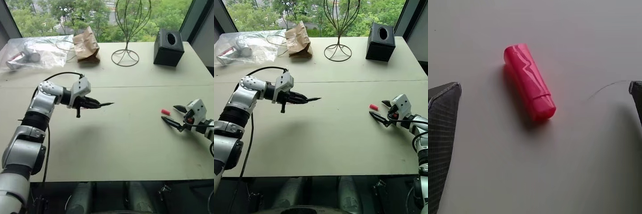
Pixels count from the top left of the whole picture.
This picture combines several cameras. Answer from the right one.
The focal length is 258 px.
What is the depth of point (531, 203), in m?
0.09
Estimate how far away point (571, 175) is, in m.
0.09
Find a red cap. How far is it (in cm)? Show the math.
Pixel: (529, 82)
Endpoints: (510, 46), (547, 120)
Apparent size = sqrt((547 - 510)**2 + (120 - 46)**2) = 83 px
Actual size ~ 3.4 cm
Depth = focal length * actual size / apparent size = 258 * 3.4 / 83 = 10.6 cm
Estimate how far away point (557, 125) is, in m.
0.10
